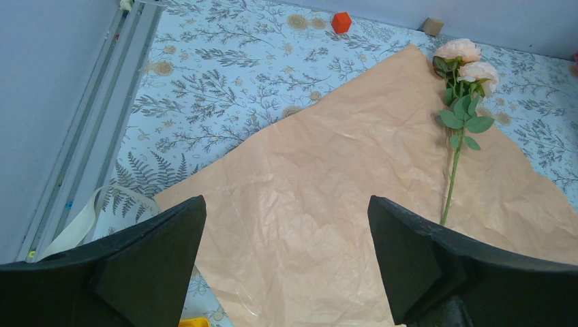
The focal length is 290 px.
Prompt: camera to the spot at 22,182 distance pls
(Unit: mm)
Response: Approximately 369 mm

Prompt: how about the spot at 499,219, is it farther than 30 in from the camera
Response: No

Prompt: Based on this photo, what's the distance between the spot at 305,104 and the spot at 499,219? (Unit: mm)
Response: Approximately 357 mm

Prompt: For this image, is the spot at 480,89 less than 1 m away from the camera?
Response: Yes

